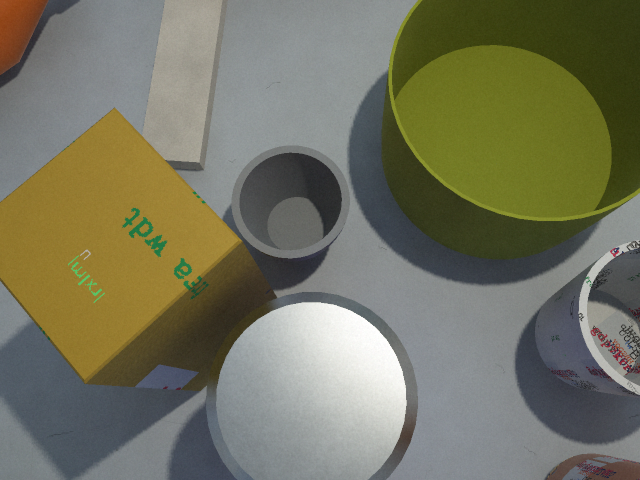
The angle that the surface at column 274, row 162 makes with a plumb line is 7°.
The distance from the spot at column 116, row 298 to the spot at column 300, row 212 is 6.4 in.
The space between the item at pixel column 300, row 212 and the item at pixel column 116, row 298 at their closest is 0.3 in.
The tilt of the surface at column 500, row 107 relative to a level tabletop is 0°.
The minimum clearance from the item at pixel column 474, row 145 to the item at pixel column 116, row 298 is 3.1 in.
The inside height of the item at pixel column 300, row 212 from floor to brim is 1.6 in.
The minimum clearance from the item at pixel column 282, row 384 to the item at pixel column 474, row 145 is 2.6 in.
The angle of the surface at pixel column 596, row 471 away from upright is 0°.
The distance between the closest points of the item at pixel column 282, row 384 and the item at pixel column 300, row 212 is 1.1 in.
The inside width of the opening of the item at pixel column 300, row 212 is 1.9 in.
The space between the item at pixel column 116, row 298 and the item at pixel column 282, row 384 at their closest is 0.4 in.
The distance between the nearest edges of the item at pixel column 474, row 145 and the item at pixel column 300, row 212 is 1.0 in.
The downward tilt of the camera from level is 75°.
